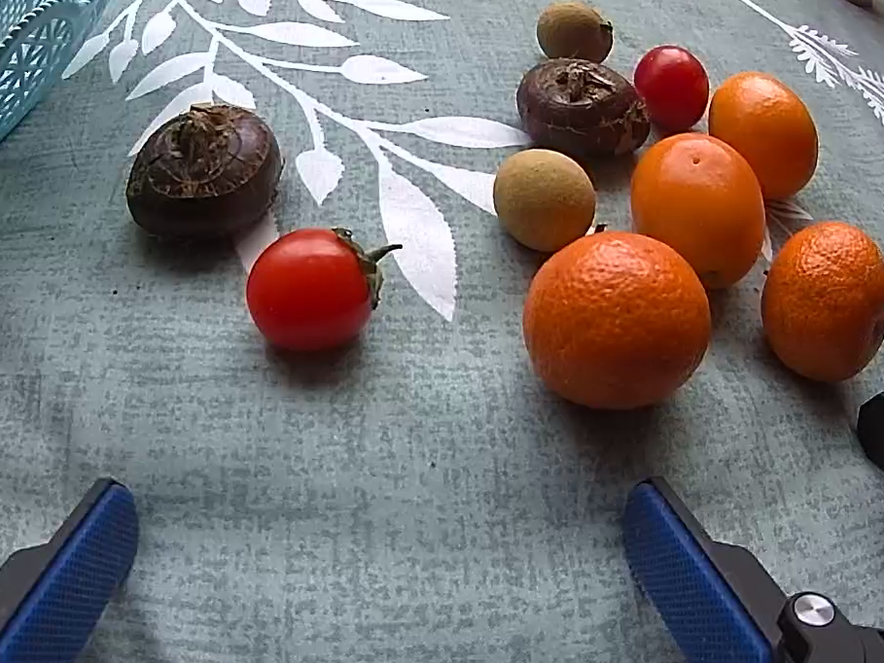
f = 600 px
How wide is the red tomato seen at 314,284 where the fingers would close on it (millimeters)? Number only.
27

